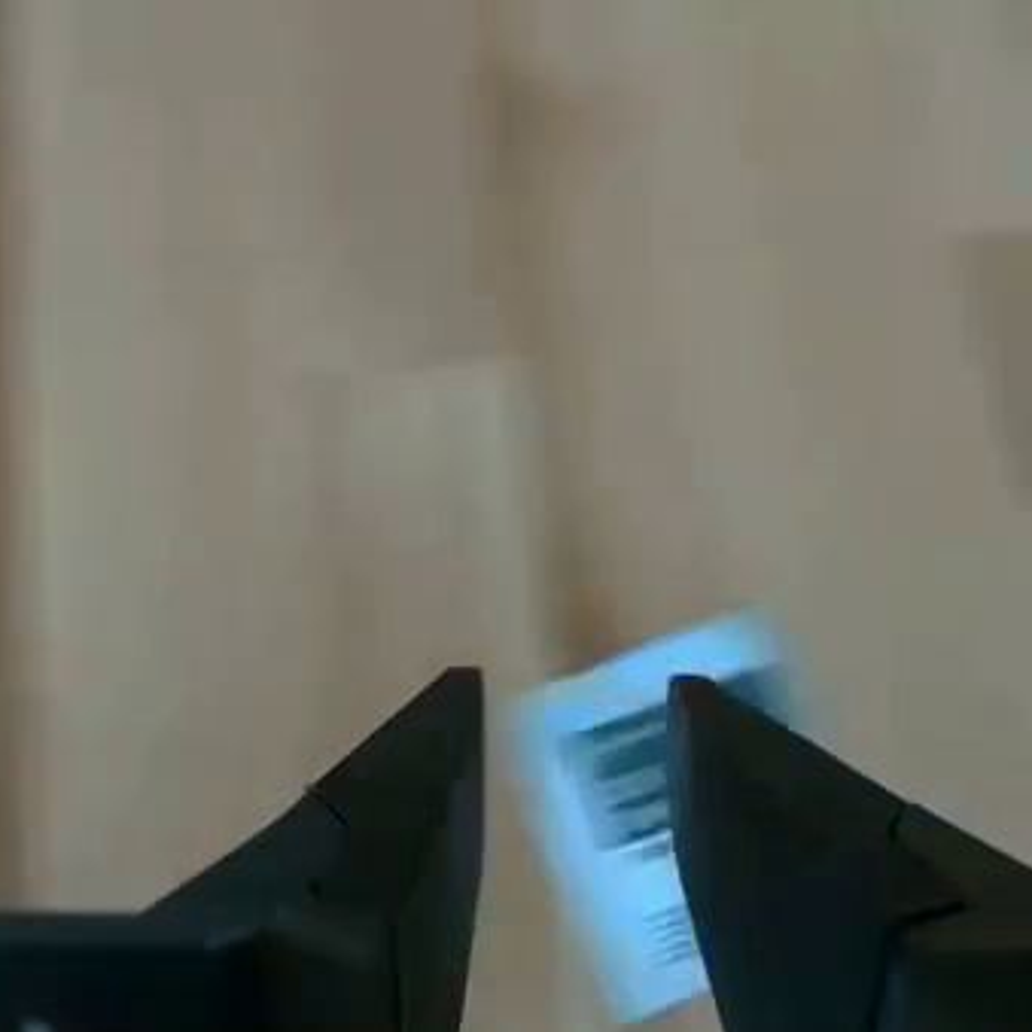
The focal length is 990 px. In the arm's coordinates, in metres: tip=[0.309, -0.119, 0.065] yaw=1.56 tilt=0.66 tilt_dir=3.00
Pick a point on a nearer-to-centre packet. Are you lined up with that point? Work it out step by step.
Nearer-to-centre packet: at (634, 808)
Where the gripper would land if lowered straight down: (530, 776)
Error right in the image ≈ 0.017 m
Error up in the image ≈ -0.005 m
Image right, in the arm's axes = (cos(yaw), sin(yaw)) = (cos(1.56), sin(1.56)) = (0.011, 1.000)
Image up, in the arm's axes = (-sin(yaw), cos(yaw)) = (-1.000, 0.011)
Move = error right · image right + error up · image up = 0.017 · (0.011, 1.000) + (-0.005) · (-1.000, 0.011) = (0.005, 0.017) m
Target = tip + move = (0.309, -0.119) + (0.005, 0.017) = (0.314, -0.102) m
Length of the move = √(0.005² + 0.017²) = 0.018 m
Lined up (within 0.02 m)? 0.018 < 0.02, so yes
